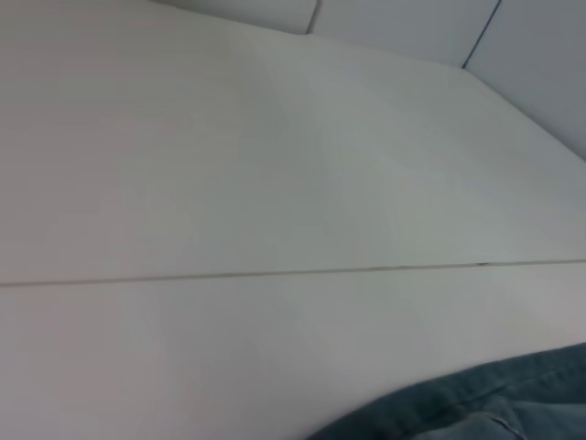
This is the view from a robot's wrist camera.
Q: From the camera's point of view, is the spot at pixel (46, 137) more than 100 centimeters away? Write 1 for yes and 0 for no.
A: 0
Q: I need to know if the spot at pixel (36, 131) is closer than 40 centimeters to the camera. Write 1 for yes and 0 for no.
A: 0
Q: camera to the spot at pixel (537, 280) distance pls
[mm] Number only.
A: 586
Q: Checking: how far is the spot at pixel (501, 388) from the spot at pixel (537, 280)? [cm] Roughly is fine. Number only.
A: 20
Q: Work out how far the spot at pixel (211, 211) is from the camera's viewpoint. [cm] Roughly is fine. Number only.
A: 48
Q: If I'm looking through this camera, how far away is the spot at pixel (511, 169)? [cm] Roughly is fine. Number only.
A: 83
